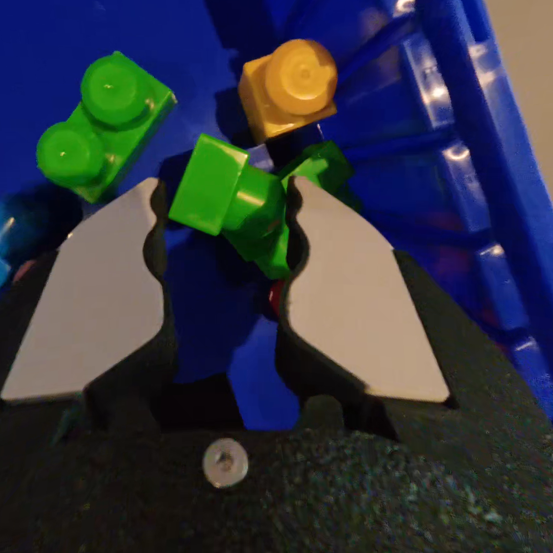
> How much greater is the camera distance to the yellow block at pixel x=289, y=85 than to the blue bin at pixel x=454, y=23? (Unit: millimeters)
About 34 mm.
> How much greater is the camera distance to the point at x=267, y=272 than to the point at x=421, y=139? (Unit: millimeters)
About 47 mm.
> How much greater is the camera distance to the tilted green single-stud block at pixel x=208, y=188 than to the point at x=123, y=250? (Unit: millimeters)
About 30 mm.
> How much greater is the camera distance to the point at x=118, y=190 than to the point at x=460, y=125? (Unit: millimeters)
About 71 mm.
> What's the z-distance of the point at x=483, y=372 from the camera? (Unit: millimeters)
About 77 mm.
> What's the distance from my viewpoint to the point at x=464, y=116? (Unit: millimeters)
About 101 mm.
